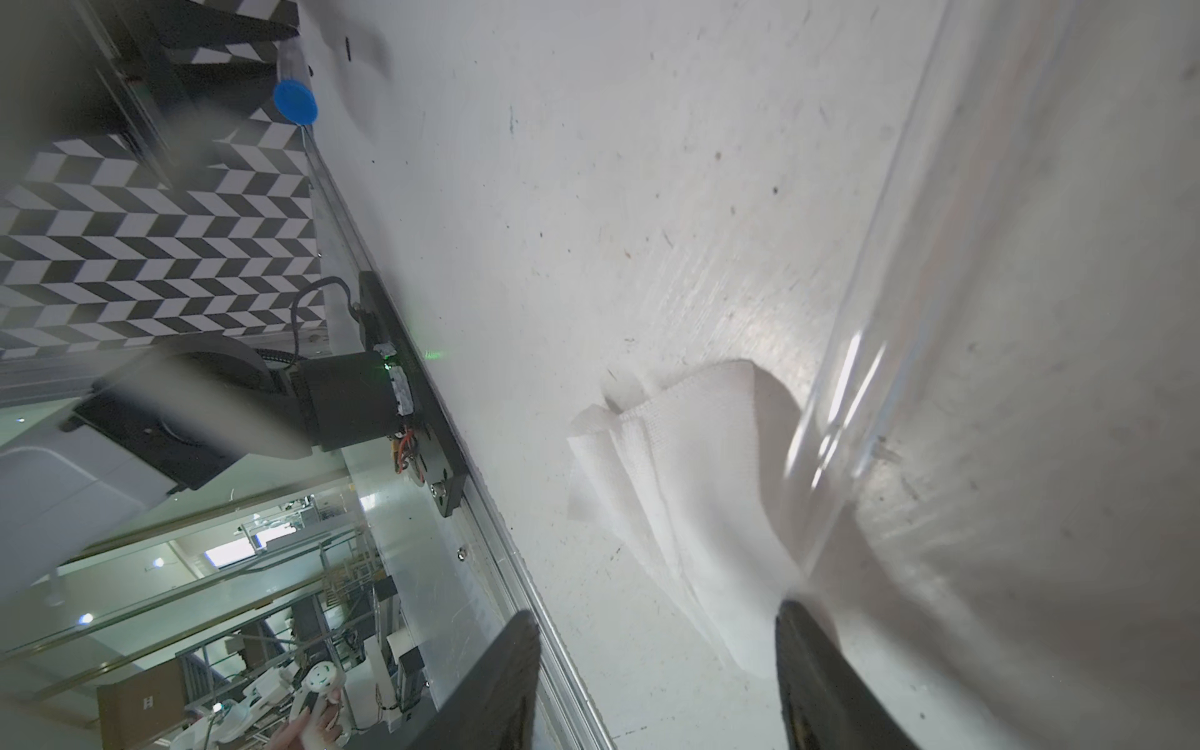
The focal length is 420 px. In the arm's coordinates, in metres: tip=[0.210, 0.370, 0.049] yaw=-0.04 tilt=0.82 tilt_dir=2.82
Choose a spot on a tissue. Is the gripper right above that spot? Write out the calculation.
Tissue: pixel (689, 468)
Going straight down, the gripper lands at: (719, 559)
Gap right in the image: about -0.011 m
Gap up in the image: about 0.023 m
Image right, in the arm's axes = (cos(yaw), sin(yaw)) = (cos(-0.04), sin(-0.04)) = (0.999, -0.040)
Image up, in the arm's axes = (-sin(yaw), cos(yaw)) = (0.040, 0.999)
Move = gap right * image right + gap up * image up = -0.011 * (0.999, -0.040) + 0.023 * (0.040, 0.999) = (-0.010, 0.023) m
New position = tip + move = (0.210, 0.370) + (-0.010, 0.023) = (0.200, 0.393) m
Distance to move = sqrt((-0.010)^2 + 0.023^2) = 0.025 m
Lined up (within 0.02 m)? 0.025 >= 0.02, so no
